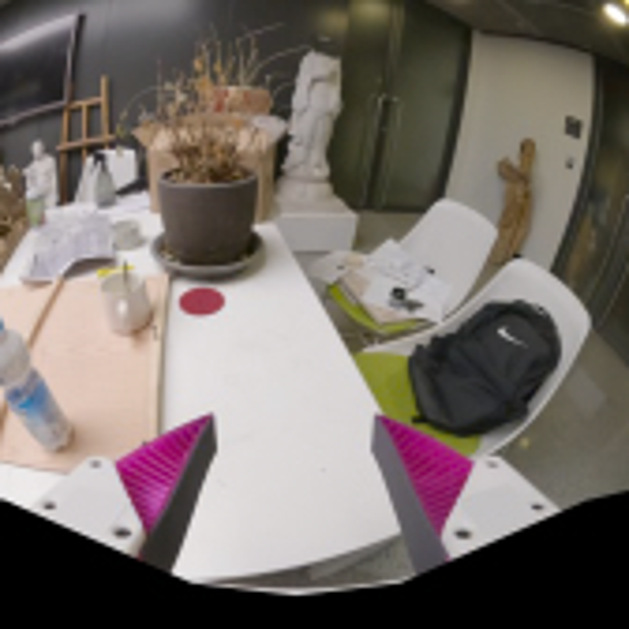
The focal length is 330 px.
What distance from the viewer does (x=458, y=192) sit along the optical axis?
3671mm

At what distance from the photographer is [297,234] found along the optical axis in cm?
231.9

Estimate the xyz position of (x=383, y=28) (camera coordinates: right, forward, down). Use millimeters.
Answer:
(759, 2262, -2868)

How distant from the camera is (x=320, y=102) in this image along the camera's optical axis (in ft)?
6.35

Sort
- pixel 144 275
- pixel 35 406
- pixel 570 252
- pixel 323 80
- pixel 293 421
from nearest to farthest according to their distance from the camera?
pixel 35 406 → pixel 293 421 → pixel 144 275 → pixel 323 80 → pixel 570 252

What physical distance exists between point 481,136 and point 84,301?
4.10 m

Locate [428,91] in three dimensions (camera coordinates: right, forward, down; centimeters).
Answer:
(132.4, 286.2, -246.1)

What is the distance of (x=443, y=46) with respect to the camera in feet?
8.29

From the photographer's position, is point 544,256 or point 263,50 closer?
point 263,50

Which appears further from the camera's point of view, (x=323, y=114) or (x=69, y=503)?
(x=323, y=114)

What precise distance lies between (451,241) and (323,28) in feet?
7.76

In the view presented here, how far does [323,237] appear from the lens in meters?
2.40

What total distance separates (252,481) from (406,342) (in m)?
0.79

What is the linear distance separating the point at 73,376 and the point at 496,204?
3939mm

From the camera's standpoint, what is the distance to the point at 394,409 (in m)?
0.84

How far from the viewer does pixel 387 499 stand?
349 mm

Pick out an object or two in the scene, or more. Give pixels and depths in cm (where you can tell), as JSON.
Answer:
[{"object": "white chair", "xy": [439, 256], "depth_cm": 132.6}, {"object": "long white table", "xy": [252, 406], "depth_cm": 44.1}, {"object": "white statue", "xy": [316, 114], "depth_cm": 198.1}, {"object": "light wooden board", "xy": [9, 387]}, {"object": "black backpack", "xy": [477, 368], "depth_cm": 79.9}, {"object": "pale cup", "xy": [125, 293]}]

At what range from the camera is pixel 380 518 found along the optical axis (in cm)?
32.8
